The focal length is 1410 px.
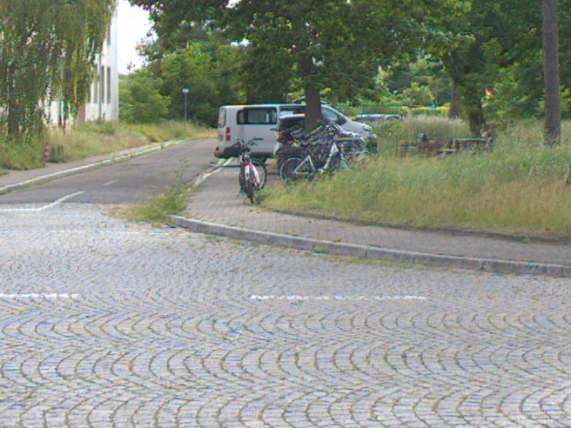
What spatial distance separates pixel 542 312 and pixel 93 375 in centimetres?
397

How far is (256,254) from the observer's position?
16.2 m

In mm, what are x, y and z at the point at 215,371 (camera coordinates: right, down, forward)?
(-410, 878, 8314)

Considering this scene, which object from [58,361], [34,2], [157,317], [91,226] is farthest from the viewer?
[34,2]

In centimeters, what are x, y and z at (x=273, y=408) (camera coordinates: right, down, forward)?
(-6, 97, 747)

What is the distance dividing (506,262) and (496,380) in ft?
23.0

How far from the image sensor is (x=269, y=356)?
29.0ft

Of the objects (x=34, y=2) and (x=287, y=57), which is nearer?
(x=287, y=57)

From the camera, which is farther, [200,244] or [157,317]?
[200,244]

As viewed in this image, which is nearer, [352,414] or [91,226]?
[352,414]

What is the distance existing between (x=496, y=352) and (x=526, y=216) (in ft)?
29.9

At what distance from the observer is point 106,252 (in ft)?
52.5

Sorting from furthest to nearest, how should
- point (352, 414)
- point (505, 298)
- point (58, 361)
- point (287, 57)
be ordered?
1. point (287, 57)
2. point (505, 298)
3. point (58, 361)
4. point (352, 414)

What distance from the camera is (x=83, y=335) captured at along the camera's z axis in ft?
32.0

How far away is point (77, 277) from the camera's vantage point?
13610mm

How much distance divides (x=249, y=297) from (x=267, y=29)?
2842 centimetres

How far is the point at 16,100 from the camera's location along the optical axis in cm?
4529

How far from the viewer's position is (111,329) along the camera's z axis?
33.0ft

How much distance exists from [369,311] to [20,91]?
36.6 metres

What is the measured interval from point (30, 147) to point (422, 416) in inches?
1397

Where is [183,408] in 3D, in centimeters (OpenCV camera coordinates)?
(-53, 96, 743)

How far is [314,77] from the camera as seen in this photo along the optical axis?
35.6m

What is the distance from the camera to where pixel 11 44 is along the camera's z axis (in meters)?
47.4
